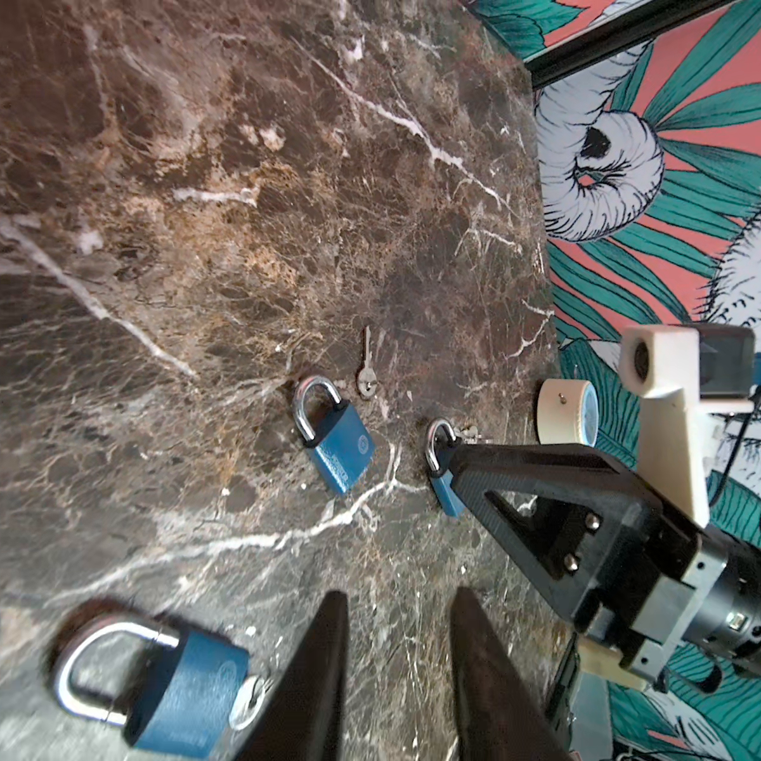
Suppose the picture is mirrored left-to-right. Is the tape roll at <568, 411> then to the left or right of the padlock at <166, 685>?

left

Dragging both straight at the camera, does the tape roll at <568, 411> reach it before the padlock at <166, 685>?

no

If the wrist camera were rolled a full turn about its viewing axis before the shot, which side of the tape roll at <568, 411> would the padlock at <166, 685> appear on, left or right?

left

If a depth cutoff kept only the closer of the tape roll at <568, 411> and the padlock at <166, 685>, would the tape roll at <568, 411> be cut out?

yes

